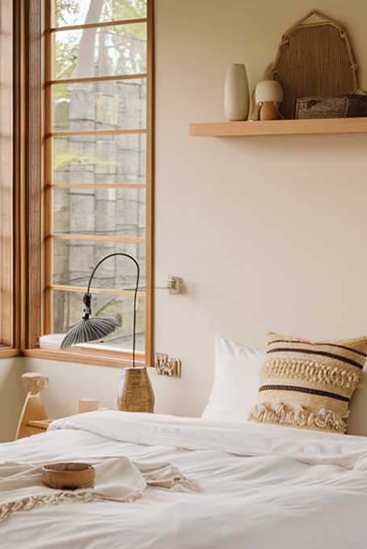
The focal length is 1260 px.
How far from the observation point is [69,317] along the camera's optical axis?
6.09 metres

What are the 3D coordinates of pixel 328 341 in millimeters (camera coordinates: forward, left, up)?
(5106, -589, -272)

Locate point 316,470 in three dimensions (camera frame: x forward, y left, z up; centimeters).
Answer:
(405, -43, -63)

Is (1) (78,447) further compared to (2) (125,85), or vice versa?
(2) (125,85)

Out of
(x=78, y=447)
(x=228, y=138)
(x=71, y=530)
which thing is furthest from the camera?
(x=228, y=138)

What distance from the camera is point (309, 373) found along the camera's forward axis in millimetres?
4643

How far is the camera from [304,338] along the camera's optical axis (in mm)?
5166

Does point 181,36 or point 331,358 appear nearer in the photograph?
point 331,358

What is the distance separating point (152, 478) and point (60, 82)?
273 cm

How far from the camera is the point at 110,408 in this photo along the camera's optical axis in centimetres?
583

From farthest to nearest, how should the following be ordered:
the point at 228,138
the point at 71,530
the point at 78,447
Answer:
the point at 228,138 → the point at 78,447 → the point at 71,530

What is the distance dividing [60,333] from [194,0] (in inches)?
67.9

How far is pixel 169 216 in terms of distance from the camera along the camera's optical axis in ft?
18.5

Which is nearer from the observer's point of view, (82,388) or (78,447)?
(78,447)

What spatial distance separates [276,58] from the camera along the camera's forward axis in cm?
523

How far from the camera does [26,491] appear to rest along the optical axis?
3693 millimetres

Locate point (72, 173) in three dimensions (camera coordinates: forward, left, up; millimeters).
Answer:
(6065, 534, 486)

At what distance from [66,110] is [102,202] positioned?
502mm

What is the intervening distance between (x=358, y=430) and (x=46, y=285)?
83.1 inches

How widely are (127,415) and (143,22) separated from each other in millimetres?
1926

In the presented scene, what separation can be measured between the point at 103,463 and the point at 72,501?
1.16 ft

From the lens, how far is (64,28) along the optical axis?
6085 millimetres

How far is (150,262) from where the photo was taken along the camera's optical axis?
570 cm
